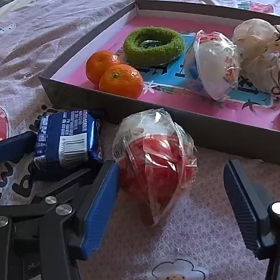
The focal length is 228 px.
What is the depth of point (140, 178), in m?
0.112
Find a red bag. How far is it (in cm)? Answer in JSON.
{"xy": [156, 162], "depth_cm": 11.3}
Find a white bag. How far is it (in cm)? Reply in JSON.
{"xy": [215, 66], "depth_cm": 18.1}
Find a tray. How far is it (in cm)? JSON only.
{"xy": [231, 140], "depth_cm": 16.1}
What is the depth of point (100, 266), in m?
0.115
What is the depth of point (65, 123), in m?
0.169
